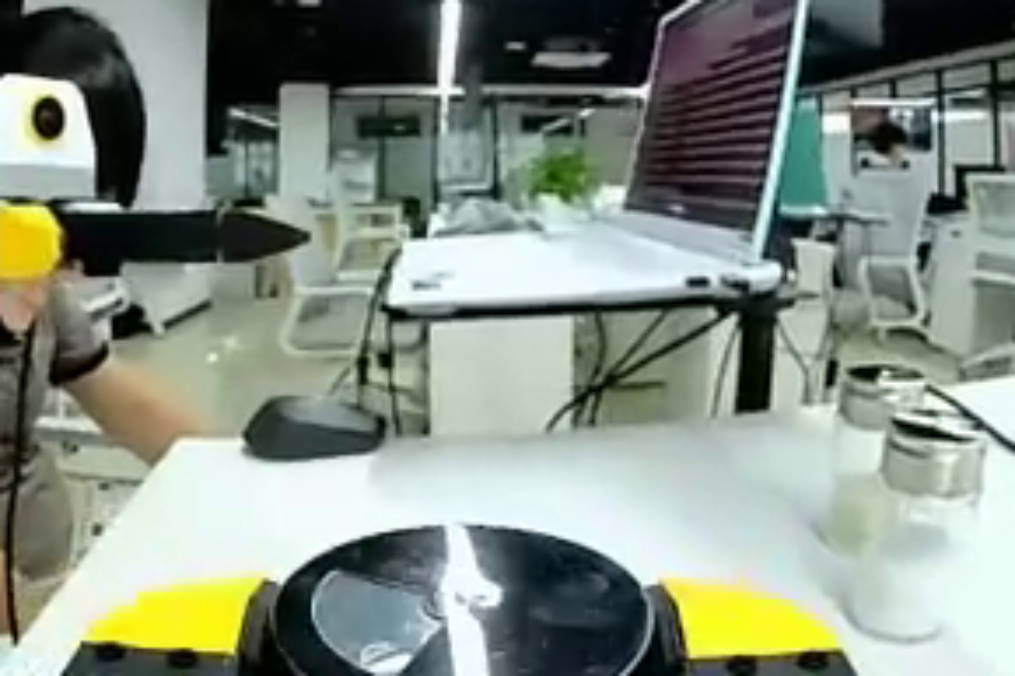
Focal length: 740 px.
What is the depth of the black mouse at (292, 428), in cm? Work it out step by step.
Physical size ≈ 9.8 cm
Edges: (242, 432), (382, 422)
Apparent size = √((382 - 242)² + (432 - 422)²) = 140 px
Depth = focal length · physical size / apparent size = 740 · 9.8 / 140 = 51.8 cm
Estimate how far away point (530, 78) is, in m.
5.243
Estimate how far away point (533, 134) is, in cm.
527.1
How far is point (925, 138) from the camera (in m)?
4.859
